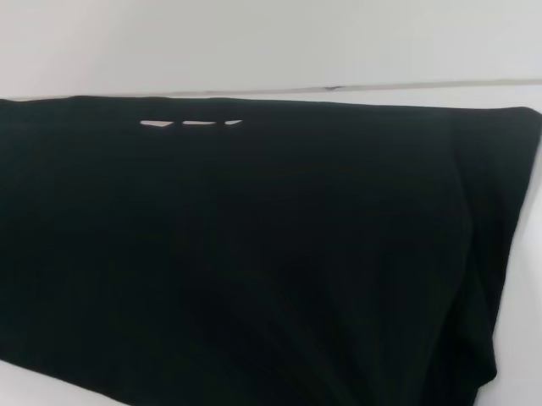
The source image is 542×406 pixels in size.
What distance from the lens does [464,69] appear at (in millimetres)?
357

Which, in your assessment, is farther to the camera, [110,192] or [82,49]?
[82,49]

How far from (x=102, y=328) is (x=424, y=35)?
0.313m

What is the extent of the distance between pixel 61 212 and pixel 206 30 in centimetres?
23.6

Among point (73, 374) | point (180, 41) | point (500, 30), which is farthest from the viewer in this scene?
point (180, 41)

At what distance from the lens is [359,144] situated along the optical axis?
34.9 centimetres

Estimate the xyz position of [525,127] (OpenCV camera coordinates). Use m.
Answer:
(0.152, -0.047, 0.317)

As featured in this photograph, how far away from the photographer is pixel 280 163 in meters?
0.360

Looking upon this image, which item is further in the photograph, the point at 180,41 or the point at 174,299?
the point at 180,41

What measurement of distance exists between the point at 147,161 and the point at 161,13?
247 millimetres

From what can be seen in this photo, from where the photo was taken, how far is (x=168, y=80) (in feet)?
1.585

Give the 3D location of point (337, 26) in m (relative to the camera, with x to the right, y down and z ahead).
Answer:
(0.053, -0.153, 0.444)

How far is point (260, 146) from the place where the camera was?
0.379 m

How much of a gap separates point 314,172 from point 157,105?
0.185 m

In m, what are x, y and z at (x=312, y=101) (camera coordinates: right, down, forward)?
(0.028, -0.080, 0.395)

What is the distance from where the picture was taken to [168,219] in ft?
1.185

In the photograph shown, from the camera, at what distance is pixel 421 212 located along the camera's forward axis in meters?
0.302

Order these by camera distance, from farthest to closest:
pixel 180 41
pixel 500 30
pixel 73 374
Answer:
1. pixel 180 41
2. pixel 500 30
3. pixel 73 374

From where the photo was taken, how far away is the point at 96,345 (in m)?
0.320

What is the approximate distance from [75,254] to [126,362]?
0.103m

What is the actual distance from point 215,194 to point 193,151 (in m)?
0.056

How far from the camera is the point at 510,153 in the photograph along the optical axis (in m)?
0.310
